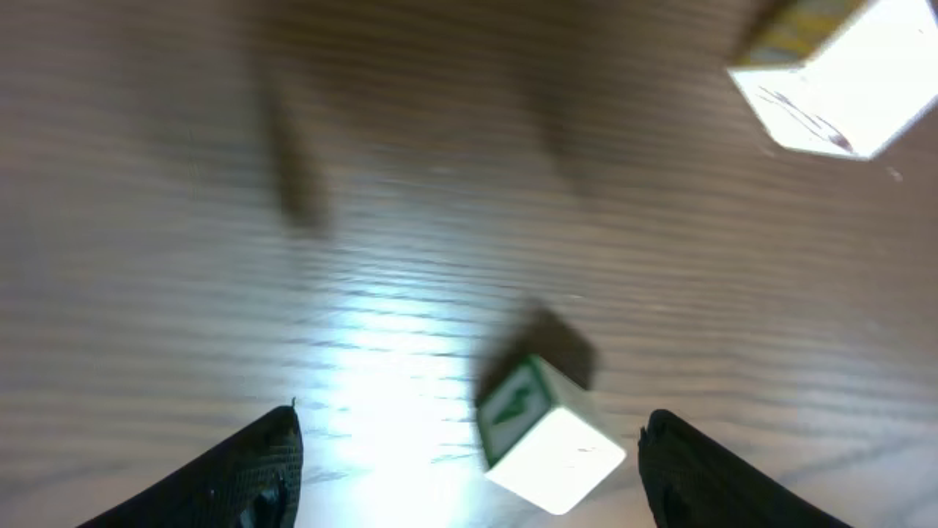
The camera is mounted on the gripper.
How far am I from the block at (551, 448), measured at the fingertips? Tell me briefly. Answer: The gap from the gripper tips to the block at (551, 448) is around 1.9 inches.
